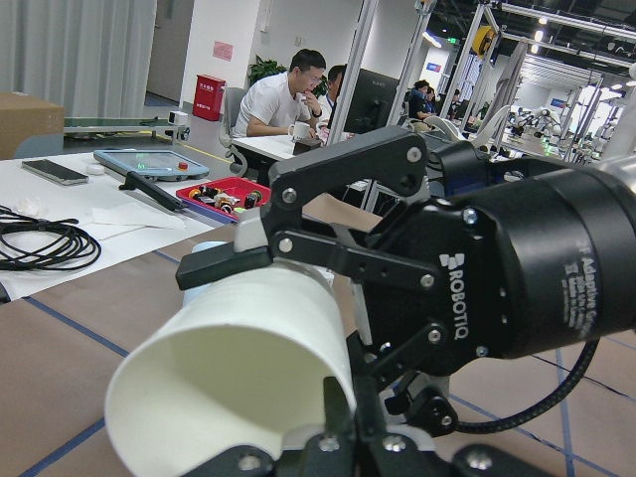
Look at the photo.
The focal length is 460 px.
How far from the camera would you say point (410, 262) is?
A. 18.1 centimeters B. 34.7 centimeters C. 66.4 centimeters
A
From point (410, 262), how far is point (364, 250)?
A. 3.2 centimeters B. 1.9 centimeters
B
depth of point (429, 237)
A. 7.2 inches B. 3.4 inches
A
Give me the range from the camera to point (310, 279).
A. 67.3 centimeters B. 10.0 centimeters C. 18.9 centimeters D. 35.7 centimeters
C
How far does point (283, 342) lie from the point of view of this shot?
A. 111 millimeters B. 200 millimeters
B
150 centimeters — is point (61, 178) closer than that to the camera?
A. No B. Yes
B
